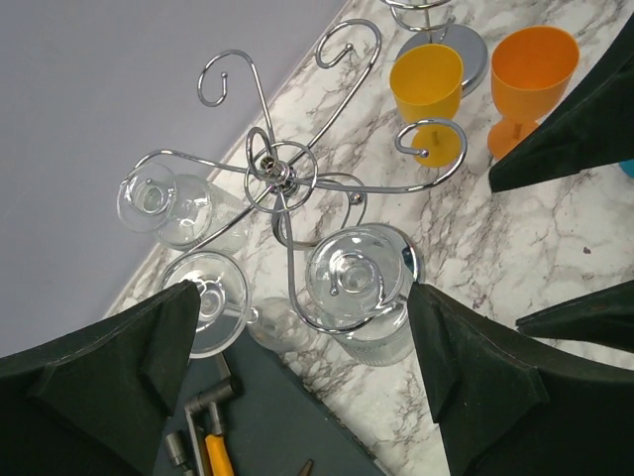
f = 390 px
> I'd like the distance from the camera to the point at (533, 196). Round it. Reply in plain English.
Roughly 0.53 metres.
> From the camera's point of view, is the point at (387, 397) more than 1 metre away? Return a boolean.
False
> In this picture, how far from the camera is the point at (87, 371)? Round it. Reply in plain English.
I'd estimate 0.08 metres.
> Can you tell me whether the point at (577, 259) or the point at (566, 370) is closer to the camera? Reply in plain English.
The point at (566, 370).
